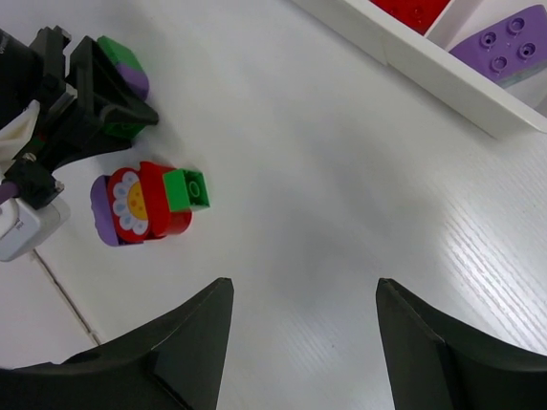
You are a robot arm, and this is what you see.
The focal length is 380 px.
**Which way, right or left, should a helper shove the purple plastic toy brick at pixel [136, 78], as seen by the camera, so the gap between it and the gripper grows?**
left

**Which of the red lego at pixel [419, 14] or the purple plastic toy brick at pixel [136, 78] leaves more empty space between itself and the bottom of the image?**
the red lego

**Which of left or right would make the claim 'the red lego at pixel [419, 14] isn't on the gripper's ___' the truth, judging by the camera view?**
left

**To centre the purple plastic toy brick at pixel [136, 78], which direction would be counterproductive to pan, right or left?**
right

**If a horizontal line swept down the image from its top edge, which would it touch first, the green brick at pixel [185, 185] or the purple plastic toy brick at pixel [136, 78]?**
the purple plastic toy brick

**If you cut out the green brick at pixel [185, 185] and the red lego at pixel [419, 14] and pasted them in a row reversing their left-to-right order, which would be leftmost, the green brick at pixel [185, 185] or the red lego at pixel [419, 14]?**
the red lego

